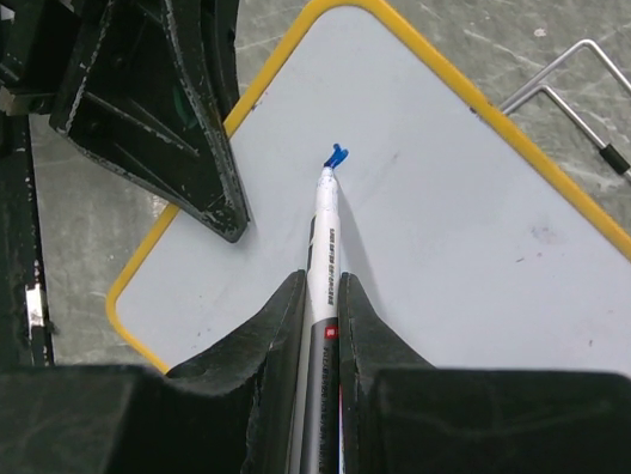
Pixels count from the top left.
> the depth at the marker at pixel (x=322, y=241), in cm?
approx. 14 centimetres
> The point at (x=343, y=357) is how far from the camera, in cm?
approx. 9 centimetres
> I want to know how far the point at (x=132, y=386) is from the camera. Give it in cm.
approx. 4 centimetres
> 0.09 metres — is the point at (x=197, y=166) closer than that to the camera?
no
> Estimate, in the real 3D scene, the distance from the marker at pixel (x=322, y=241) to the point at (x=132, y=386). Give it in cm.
approx. 11 centimetres
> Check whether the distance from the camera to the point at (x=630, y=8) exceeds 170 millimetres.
yes
